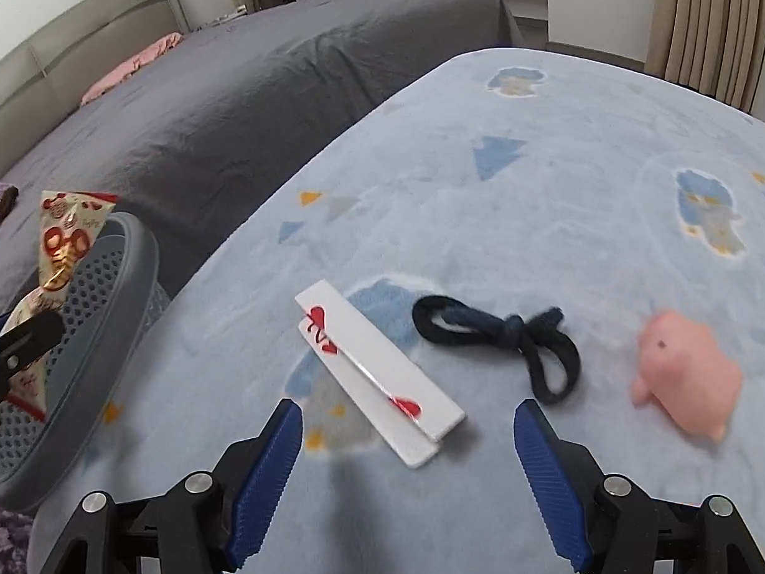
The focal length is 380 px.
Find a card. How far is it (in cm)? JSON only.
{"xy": [423, 404], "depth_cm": 12.7}
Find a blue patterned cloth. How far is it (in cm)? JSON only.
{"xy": [523, 182], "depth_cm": 20.8}
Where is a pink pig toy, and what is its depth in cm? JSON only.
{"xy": [686, 370], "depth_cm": 10.3}
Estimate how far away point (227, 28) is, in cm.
101.3
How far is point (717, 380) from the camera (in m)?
0.10
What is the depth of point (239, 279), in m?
0.20
